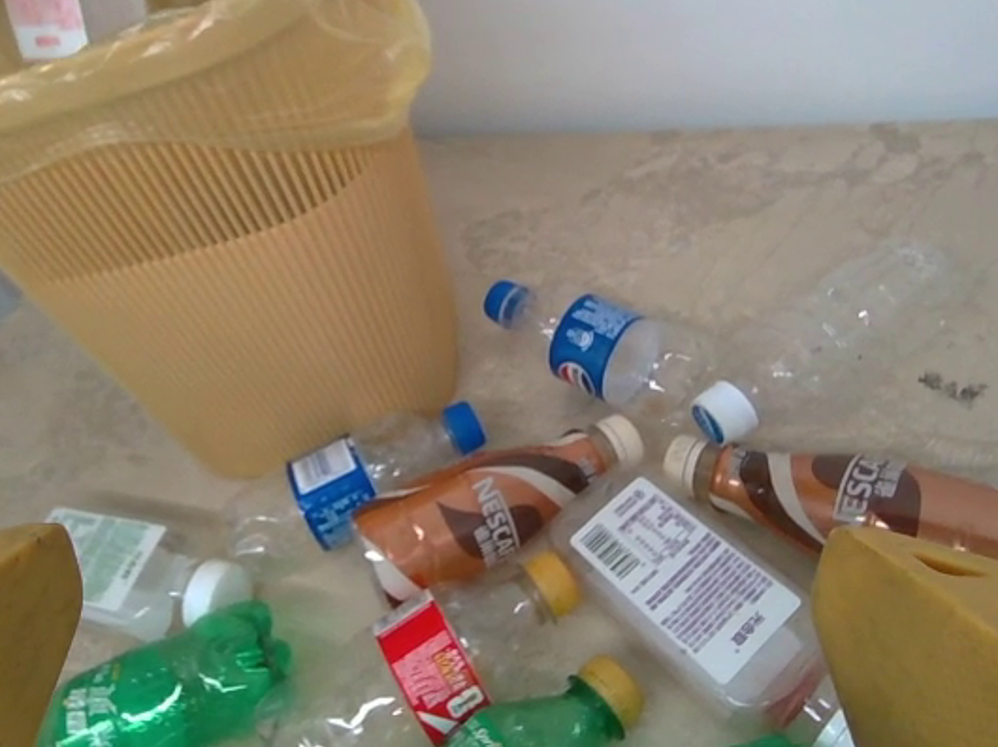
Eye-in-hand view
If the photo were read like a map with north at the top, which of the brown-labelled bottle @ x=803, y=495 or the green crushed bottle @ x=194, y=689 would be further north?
the brown-labelled bottle
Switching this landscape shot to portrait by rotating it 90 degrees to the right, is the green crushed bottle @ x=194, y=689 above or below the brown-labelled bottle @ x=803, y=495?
above
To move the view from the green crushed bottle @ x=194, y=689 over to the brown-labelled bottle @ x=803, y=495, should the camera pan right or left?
right
